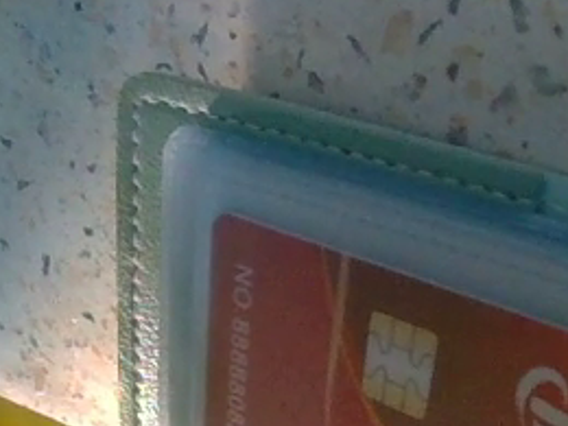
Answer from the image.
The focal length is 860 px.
Prompt: Please compute the straight-line distance between pixel (252,261) and the red credit card seen at (387,420).
A: 54 millimetres
B: 25 millimetres
C: 37 millimetres
Response: B: 25 millimetres

Prompt: How much distance separates the camera from pixel (352,33)?
A: 208 millimetres
B: 148 millimetres
C: 293 millimetres
D: 105 millimetres
Response: D: 105 millimetres

Prompt: which one is more distant the red credit card seen at (387,420) or the holder seen at (151,234)
A: the red credit card
B: the holder
Response: B: the holder

Prompt: depth of pixel (407,136)
A: 185 millimetres
B: 335 millimetres
C: 608 millimetres
D: 102 millimetres
Response: D: 102 millimetres

